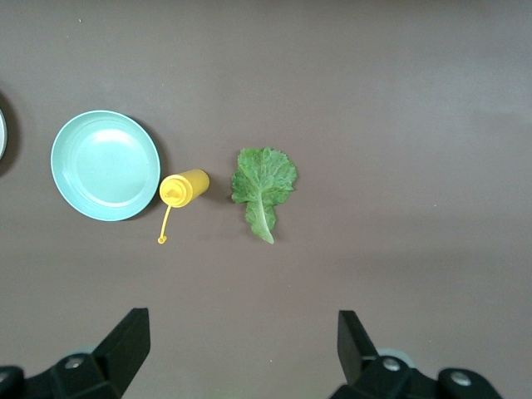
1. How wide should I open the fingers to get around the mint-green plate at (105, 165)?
Approx. 19.6 cm.
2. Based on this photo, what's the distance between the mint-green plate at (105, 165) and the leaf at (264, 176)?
Approx. 29.5 cm.
